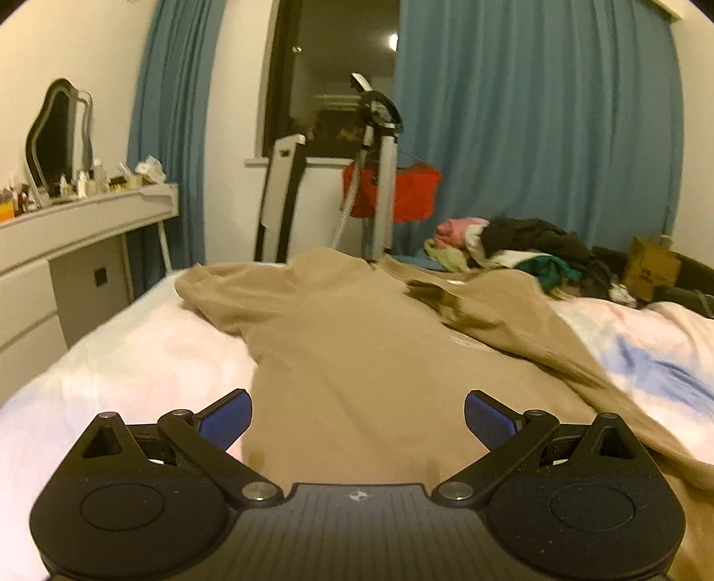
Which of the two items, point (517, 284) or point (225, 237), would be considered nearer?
point (517, 284)

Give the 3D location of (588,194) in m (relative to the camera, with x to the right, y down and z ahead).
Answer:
(1.091, -0.474, 1.274)

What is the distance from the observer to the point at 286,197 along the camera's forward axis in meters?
1.068

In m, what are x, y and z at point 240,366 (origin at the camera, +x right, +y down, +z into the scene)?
(-0.109, 0.070, 0.296)

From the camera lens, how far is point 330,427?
232mm

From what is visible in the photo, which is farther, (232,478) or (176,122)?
(176,122)

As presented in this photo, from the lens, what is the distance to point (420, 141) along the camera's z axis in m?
1.270

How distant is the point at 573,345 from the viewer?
1.157 feet

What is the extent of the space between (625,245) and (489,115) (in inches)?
38.16

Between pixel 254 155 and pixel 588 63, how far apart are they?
71.35 inches

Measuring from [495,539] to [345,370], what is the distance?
25.9cm

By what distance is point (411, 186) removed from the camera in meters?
1.105

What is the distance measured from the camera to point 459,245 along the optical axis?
1.156m

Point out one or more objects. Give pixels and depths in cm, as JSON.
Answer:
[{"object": "bed", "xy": [130, 358], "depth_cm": 28.0}, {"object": "tan sweatshirt", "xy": [356, 358], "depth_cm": 31.4}]

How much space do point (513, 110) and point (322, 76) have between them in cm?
100.1

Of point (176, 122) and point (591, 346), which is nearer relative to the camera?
point (591, 346)

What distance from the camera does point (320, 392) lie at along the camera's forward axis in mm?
265

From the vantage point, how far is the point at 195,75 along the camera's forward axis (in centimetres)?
148.1
